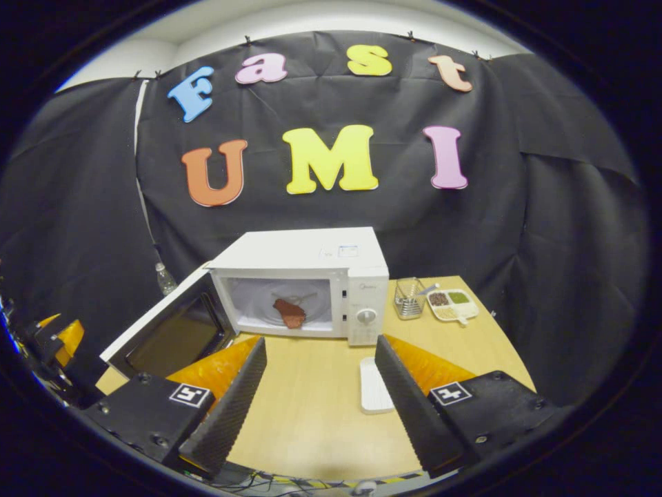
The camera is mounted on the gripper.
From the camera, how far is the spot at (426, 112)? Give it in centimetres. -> About 69.1 cm
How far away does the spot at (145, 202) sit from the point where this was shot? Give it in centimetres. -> About 68.3 cm
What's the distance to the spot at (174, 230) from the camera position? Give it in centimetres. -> About 78.7 cm
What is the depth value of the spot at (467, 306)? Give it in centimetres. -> About 60.5 cm
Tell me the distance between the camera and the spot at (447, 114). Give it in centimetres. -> About 67.4 cm
